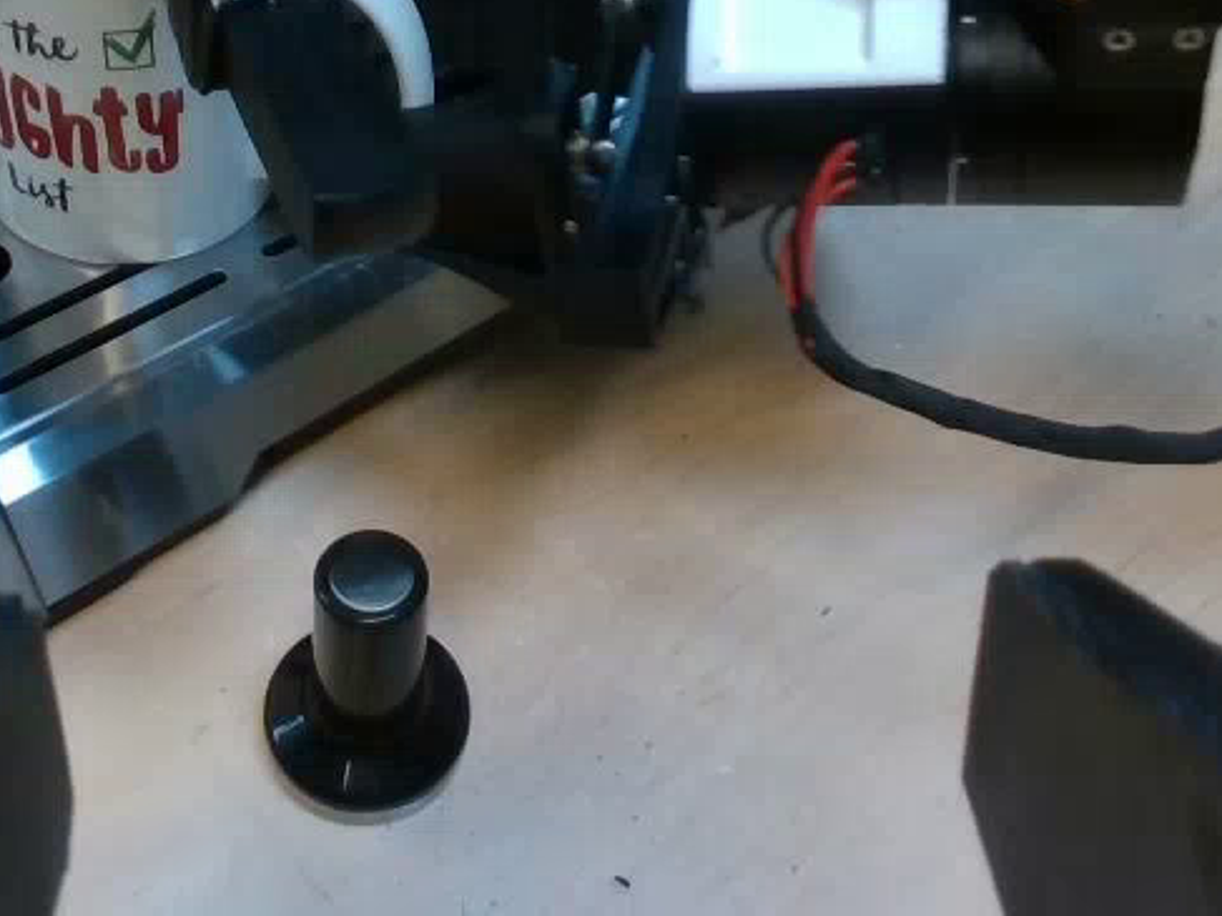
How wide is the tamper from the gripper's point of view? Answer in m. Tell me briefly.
I'd estimate 0.046 m.
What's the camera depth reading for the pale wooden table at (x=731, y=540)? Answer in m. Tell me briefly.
It's 0.419 m away.
